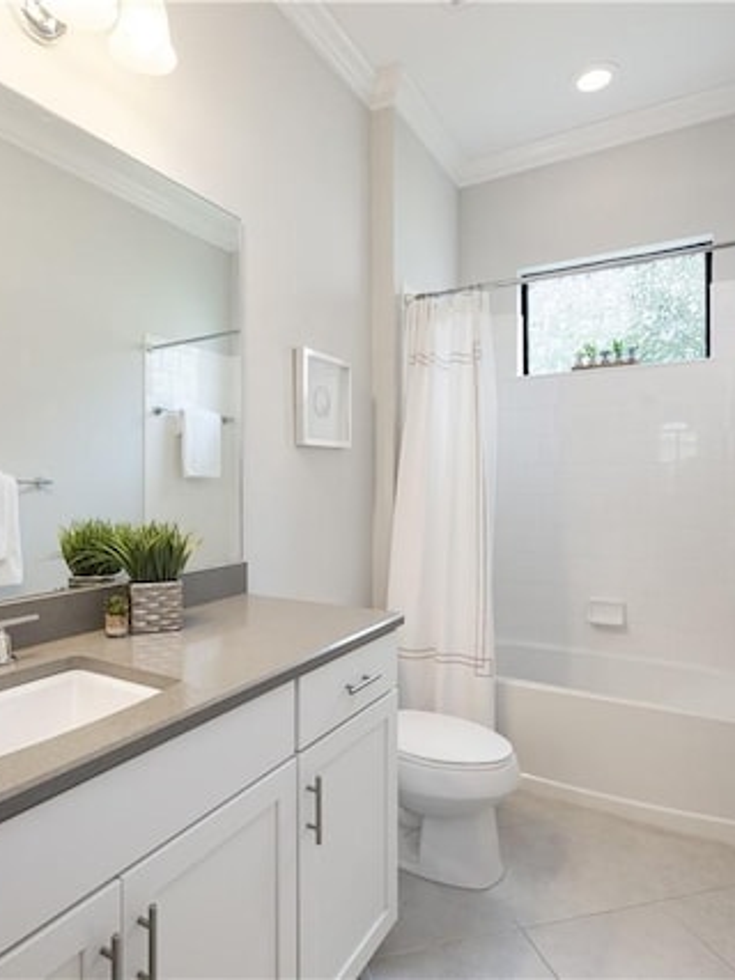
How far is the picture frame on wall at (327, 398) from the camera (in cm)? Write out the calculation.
Opposite edges: (320, 351), (322, 448)
Actual size ≈ 34.5 cm
Apparent size = √((322 − 320)² + (448 − 351)²) = 97 px
Focal length ≈ 620 px
Distance from the camera = focal length × actual size / apparent size = 620 × 34.5 / 97 = 220.5 cm
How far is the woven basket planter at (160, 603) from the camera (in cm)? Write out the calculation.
Opposite edges: (129, 606), (184, 606)
Actual size ≈ 12.5 cm
Apparent size = 184 − 129 = 55 px
Distance from the camera = focal length × actual size / apparent size = 620 × 12.5 / 55 = 140.9 cm
